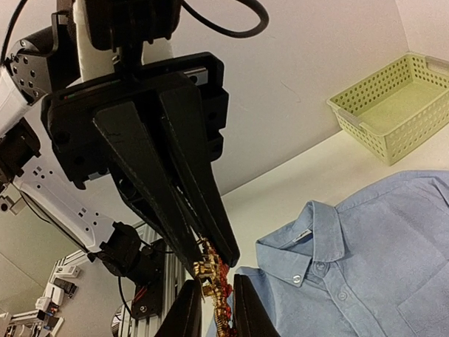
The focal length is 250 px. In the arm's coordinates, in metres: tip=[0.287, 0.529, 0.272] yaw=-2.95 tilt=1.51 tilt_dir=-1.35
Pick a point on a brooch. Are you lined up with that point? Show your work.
Brooch: pixel (213, 276)
Where the gripper would land, going straight down: (214, 289)
Offset right in the image ≈ 0.009 m
Offset up in the image ≈ -0.006 m (measured in the arm's xy plane; from this camera angle, the point appears above the landing spot)
Image right, in the arm's axes = (cos(yaw), sin(yaw)) = (cos(-2.95), sin(-2.95)) = (-0.982, -0.190)
Image up, in the arm's axes = (-sin(yaw), cos(yaw)) = (0.190, -0.982)
Move = offset right × image right + offset up × image up = 0.009 × (-0.982, -0.190) + (-0.006) × (0.190, -0.982) = (-0.010, 0.004) m
Target = tip + move = (0.287, 0.529) + (-0.010, 0.004) = (0.277, 0.533) m
Length of the move = √((-0.010)² + 0.004²) = 0.011 m
Lined up (within 0.02 m)? 0.011 < 0.02, so yes
